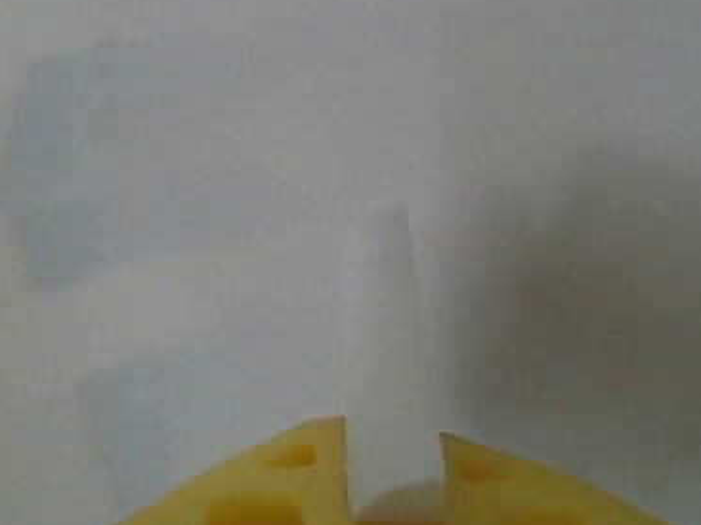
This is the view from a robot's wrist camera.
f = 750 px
**Question:** Which one is more distant from the lens: pixel (73, 516) or pixel (237, 62)?
**Answer:** pixel (73, 516)

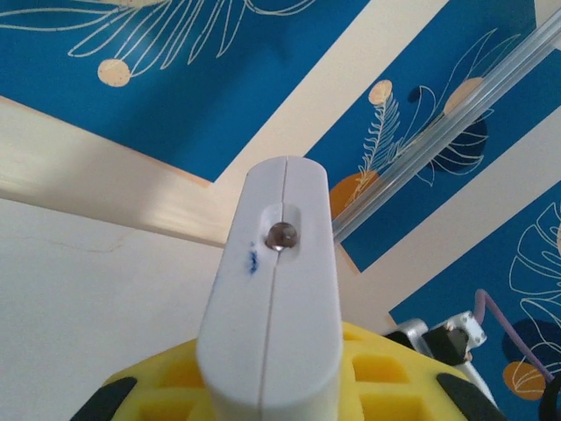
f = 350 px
**Question:** Which one is more distant from the lens: pixel (462, 128) or pixel (276, 335)?
**Answer:** pixel (462, 128)

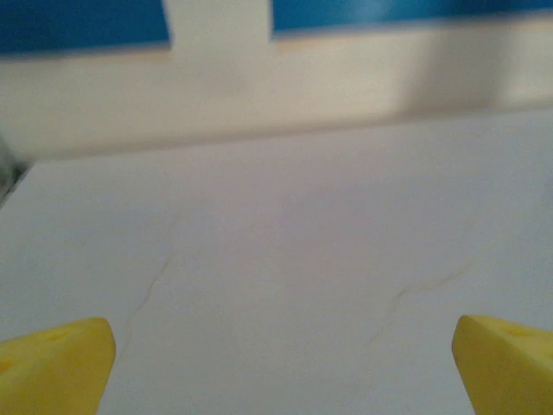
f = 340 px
**Question:** Which one is more distant from the lens: pixel (223, 151) or pixel (414, 396)?
**Answer:** pixel (223, 151)

